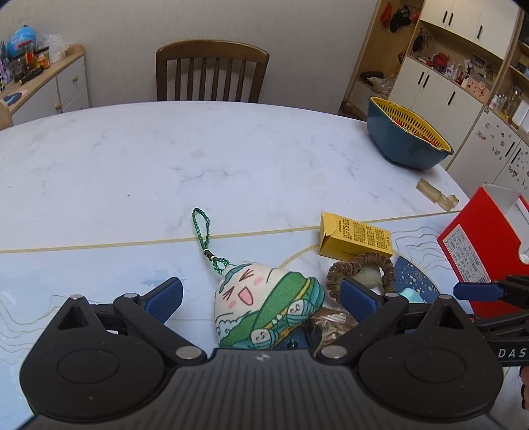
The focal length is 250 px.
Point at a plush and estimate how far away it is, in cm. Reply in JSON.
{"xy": [264, 307], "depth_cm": 14.6}
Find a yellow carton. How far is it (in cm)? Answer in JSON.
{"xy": [353, 238], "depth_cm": 21.9}
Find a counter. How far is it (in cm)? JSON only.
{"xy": [132, 165], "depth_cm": 27.1}
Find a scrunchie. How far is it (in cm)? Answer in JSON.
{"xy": [360, 268], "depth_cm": 20.3}
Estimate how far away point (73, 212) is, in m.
0.208
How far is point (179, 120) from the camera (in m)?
0.355
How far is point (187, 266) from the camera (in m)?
0.203
